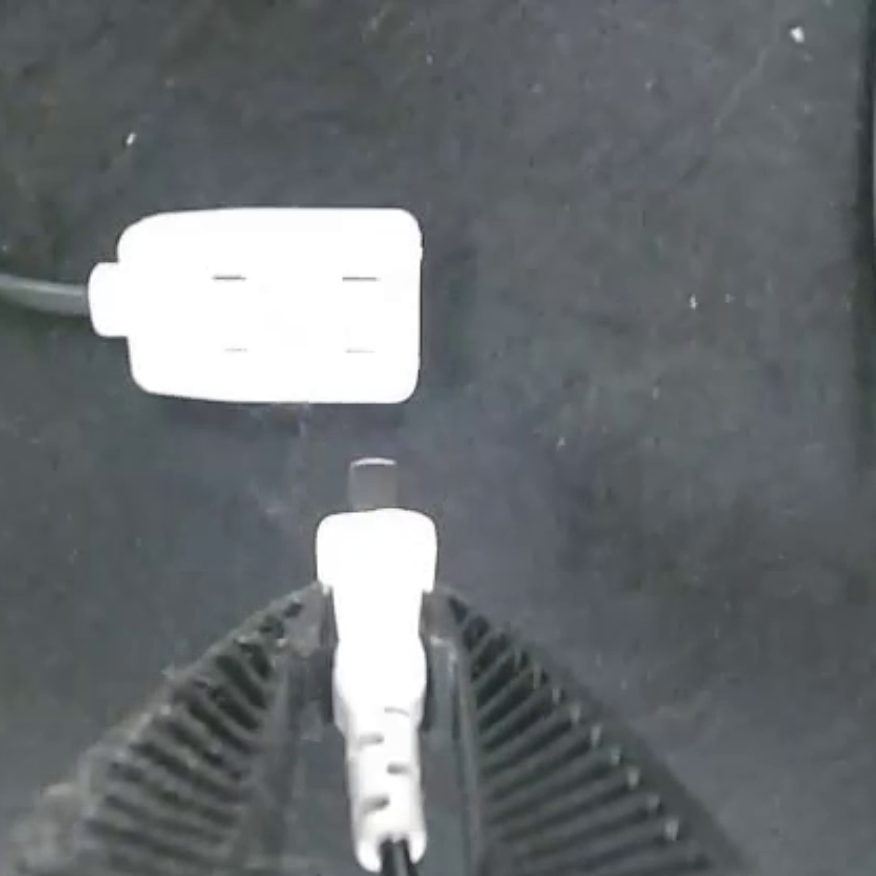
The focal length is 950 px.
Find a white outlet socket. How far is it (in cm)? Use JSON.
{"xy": [274, 305], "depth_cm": 16.1}
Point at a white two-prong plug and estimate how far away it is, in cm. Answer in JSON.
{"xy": [377, 597], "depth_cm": 12.5}
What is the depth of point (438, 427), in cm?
18.5
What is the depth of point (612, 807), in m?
0.09
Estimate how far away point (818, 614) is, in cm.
20.2
